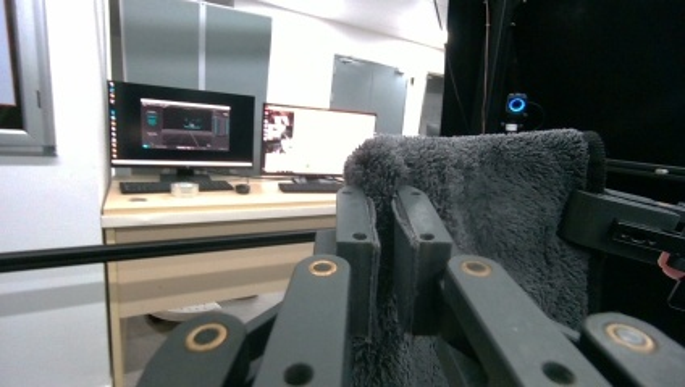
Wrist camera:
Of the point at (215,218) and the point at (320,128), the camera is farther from the point at (320,128).
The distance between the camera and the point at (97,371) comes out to 1.23 metres.
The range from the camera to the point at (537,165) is 0.16 metres.
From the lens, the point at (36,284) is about 1.08 metres away.
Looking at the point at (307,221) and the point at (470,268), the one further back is the point at (307,221).
